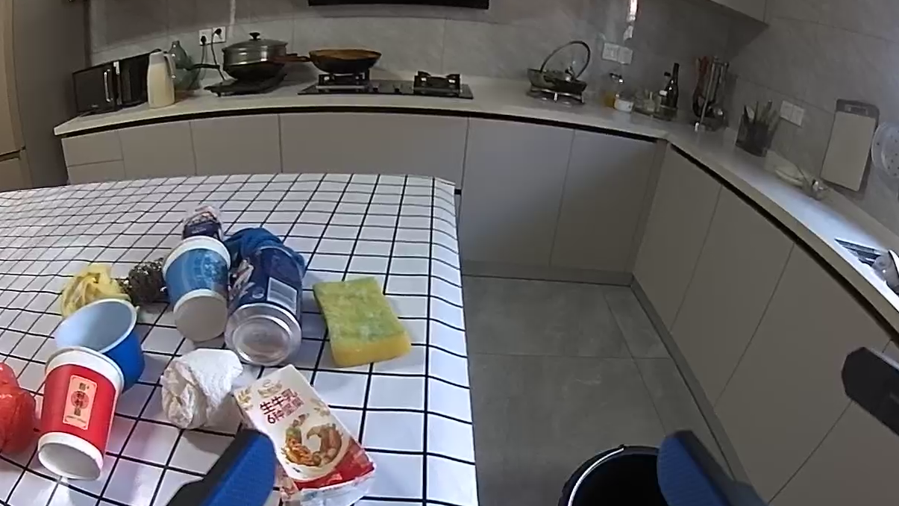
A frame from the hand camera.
**A card covers exactly one half of the image, left or right. Which half must it be if the steel scourer is hidden?**
left

**Facing the lens head-on, would the red paper cup at [77, 413] be off to your left or right?**
right

**Which way, right or left, would the yellow-green sponge travel in the picture if someone kicked it straight away from the blue cup at [104, 331]?**
right

**Quick one: tapping the yellow-green sponge to move it nearer the blue-white cup at [198, 286]. right or left side, as seen in the image?**
right

**When the yellow wrapper is dragged toward the photo's centre, which side of it trails, left or right?**
left

